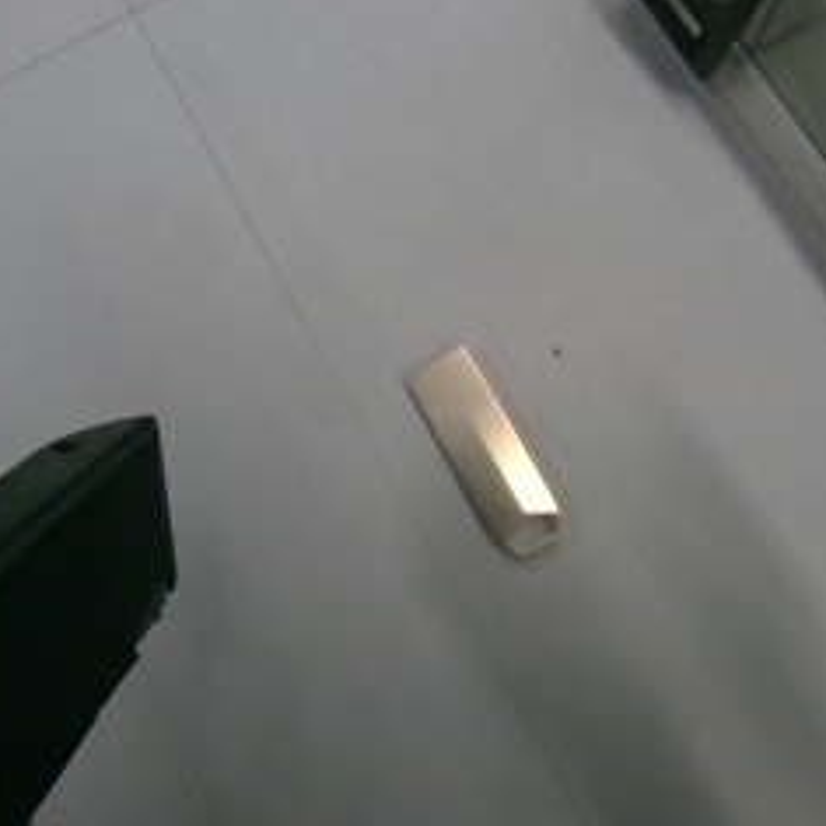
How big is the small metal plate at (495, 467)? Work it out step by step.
True size ≈ 3.9 cm
Opposite edges: (436, 357), (539, 549)
Size in pixels = √((539 - 436)² + (549 - 357)²) = 218 px
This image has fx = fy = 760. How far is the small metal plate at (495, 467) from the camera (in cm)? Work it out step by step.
Depth = focal length · true size / size in pixels = 760 · 3.9 / 218 = 13.6 cm
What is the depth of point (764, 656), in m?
0.127
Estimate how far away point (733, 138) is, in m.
0.145
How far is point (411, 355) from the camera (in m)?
0.141
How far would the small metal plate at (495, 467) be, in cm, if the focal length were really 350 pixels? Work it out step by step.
Depth = focal length · true size / size in pixels = 350 · 3.9 / 218 = 6.3 cm
